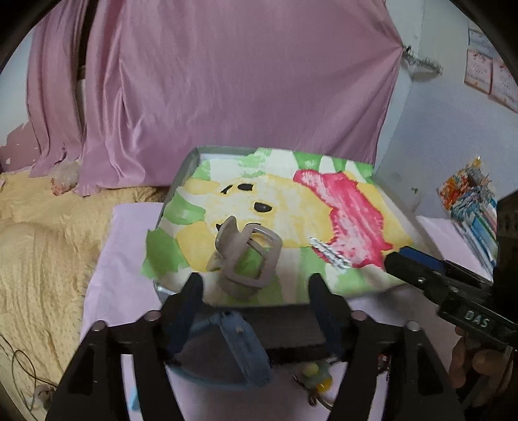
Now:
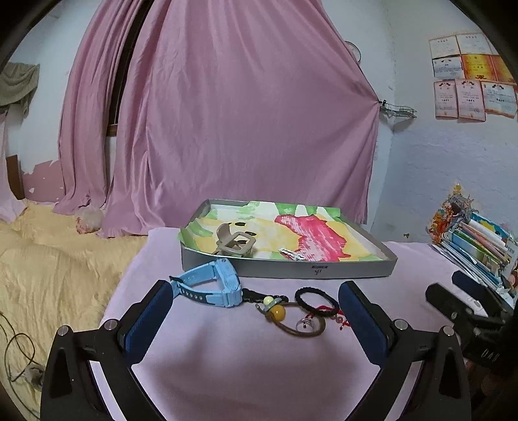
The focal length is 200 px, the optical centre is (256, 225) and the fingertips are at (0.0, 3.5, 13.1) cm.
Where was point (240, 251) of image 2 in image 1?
[259, 281]
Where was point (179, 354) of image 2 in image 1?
out of view
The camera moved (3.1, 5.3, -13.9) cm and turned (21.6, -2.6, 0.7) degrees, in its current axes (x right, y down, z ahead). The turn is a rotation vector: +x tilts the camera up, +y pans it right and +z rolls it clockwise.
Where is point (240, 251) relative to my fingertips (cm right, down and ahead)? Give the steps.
In image 1: (259, 281)
Lens distortion: small
Corrected for the turn = (259, 281) rotated by (-21.6, 2.6, -0.7) degrees = (271, 377)
Shift in y = 377 − 251 = 126 px
Pixels from centre = 377 − 225 = 152 px
Depth = (focal length × move down − pixels from centre × move ahead) / shift = (200 × 5.3 − 152 × (-13.9)) / 126 = (1060 − (-2112.8)) / 126 = 3172.8 / 126 = 25.2 cm
Right of the camera = (x − centre x) × depth / focal length = (240 − 256) × 25.2 / 200 = -2.0 cm
Down from the camera = (y − centre y) × depth / focal length = (251 − 225) × 25.2 / 200 = 3.3 cm
From the fingertips = (right, down, depth) − fingertips = (-2.0, 3.3, 25.2) − (0.0, 3.5, 13.1) = (-2.0, -0.2, 12.1) cm
Is that point where the fingertips would close? no
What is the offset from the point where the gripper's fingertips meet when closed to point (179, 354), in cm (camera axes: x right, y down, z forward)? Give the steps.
In image 1: out of view, so can't triangulate
Estimated depth ≈ 13.6 cm
Right of the camera ≈ -6.6 cm
Down from the camera ≈ 11.1 cm
From the fingertips = (right, down, depth) − fingertips = (-6.6, 11.1, 13.6) − (0.0, 3.5, 13.1) = (-6.6, 7.6, 0.5) cm
Is that point where the fingertips would close? no
